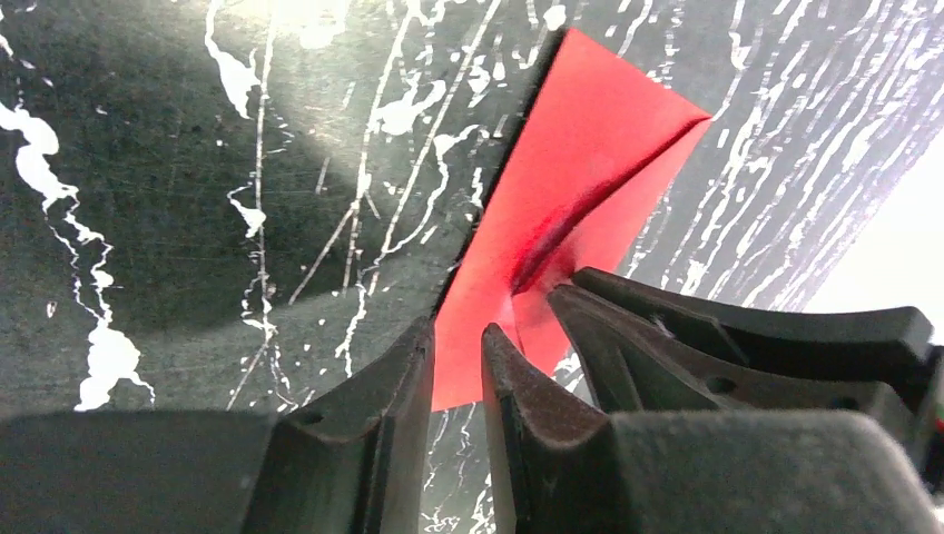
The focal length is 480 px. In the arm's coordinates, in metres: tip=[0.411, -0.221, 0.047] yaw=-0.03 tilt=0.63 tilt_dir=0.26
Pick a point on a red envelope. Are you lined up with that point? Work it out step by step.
Red envelope: pixel (611, 134)
Spot straight below the gripper: (409, 279)
Error right in the image ≈ 0.090 m
Error up in the image ≈ 0.031 m
Image right, in the arm's axes = (cos(yaw), sin(yaw)) = (cos(-0.03), sin(-0.03)) = (1.000, -0.030)
Image up, in the arm's axes = (-sin(yaw), cos(yaw)) = (0.030, 1.000)
Move = error right × image right + error up × image up = 0.090 × (1.000, -0.030) + 0.031 × (0.030, 1.000) = (0.091, 0.028) m
Goal = tip + move = (0.411, -0.221) + (0.091, 0.028) = (0.502, -0.193) m
Length of the move = √(0.091² + 0.028²) = 0.095 m
Lined up (within 0.02 m)? 0.095 ≥ 0.02, so no
